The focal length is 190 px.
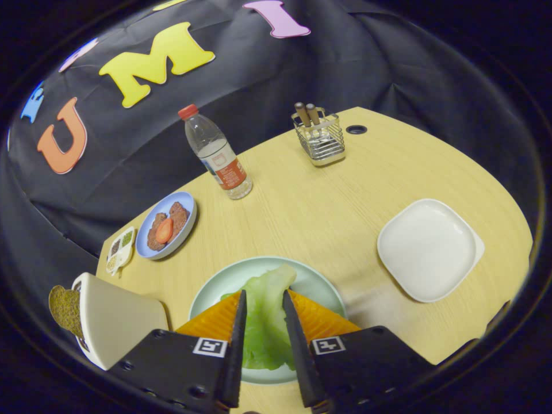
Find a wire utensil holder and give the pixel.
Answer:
(319, 138)

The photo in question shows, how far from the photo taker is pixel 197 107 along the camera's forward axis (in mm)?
487

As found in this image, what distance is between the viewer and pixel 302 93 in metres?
0.566

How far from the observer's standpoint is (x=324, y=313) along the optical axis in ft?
0.332

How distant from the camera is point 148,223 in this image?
1.393 feet

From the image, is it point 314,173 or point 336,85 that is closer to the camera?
point 314,173

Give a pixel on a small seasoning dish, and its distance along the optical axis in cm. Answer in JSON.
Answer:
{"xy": [121, 248], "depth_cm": 40.2}

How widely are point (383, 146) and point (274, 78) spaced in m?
0.457

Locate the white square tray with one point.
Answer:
(428, 248)

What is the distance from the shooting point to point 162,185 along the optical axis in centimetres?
62.2

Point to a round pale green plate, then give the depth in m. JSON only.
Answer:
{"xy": [321, 283], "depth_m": 0.195}

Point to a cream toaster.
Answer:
(116, 322)

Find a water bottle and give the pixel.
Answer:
(217, 155)

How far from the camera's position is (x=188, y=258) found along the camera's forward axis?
32.2 centimetres

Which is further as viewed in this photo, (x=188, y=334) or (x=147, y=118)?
(x=147, y=118)

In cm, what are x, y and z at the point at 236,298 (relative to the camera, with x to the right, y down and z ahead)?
(-3.0, 8.2, 12.7)

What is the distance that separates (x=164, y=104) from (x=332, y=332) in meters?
0.717

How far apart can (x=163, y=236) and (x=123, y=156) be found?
0.443m

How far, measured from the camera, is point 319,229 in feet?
0.887

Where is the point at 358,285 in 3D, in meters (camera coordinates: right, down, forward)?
(0.102, 0.109, 0.191)

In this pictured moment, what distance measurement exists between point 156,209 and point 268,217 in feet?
1.161

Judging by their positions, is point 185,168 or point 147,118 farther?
point 185,168

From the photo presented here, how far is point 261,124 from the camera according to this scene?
609 millimetres
